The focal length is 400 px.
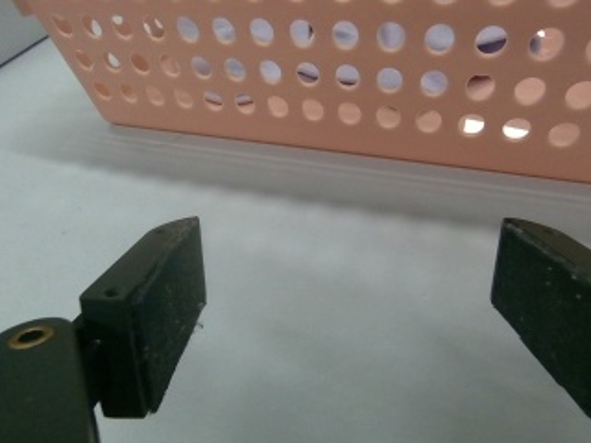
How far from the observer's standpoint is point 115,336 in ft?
0.217

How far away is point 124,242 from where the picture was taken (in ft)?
0.515

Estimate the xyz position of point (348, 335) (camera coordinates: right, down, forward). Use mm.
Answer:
(16, 34, 118)

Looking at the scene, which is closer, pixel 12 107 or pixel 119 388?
pixel 119 388

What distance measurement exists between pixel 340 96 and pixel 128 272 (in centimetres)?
10.4

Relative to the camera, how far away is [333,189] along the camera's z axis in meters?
0.159

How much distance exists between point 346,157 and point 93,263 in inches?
4.21

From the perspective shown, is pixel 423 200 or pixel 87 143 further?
pixel 87 143

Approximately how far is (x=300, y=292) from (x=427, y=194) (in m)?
0.061

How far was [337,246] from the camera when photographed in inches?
5.53

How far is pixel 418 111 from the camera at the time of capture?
0.141 m

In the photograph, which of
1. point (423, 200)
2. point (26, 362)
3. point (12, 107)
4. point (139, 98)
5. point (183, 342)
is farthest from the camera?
point (12, 107)

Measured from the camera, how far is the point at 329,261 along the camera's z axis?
0.449 feet

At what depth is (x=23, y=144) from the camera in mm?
213

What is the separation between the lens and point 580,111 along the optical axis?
0.394 ft

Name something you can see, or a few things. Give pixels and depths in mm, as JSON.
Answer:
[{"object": "basket", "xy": [386, 83], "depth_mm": 139}]

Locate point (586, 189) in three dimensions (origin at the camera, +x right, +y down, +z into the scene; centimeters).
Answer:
(10.5, -1.2, 13.8)

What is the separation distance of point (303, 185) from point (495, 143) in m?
0.073
